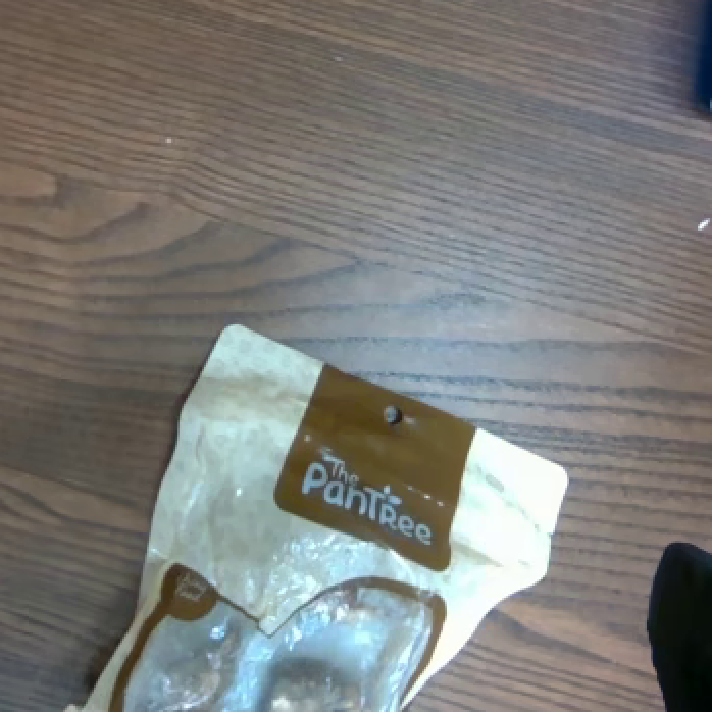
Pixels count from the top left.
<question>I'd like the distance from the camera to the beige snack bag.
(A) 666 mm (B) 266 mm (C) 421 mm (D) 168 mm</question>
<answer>B</answer>
